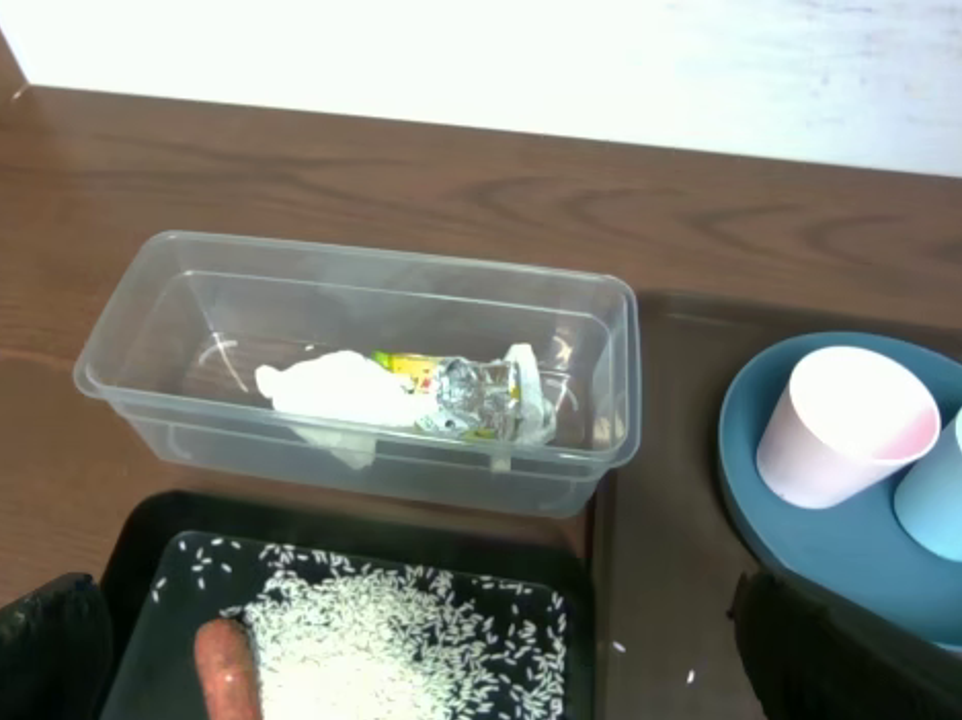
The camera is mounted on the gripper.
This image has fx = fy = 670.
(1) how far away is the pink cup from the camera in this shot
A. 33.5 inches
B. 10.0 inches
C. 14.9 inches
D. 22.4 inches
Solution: C. 14.9 inches
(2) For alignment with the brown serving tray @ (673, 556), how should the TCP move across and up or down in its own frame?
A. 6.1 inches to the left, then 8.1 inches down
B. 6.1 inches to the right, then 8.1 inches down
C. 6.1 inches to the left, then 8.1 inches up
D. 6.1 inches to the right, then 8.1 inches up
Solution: B. 6.1 inches to the right, then 8.1 inches down
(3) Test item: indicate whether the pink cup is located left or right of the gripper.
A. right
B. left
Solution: A. right
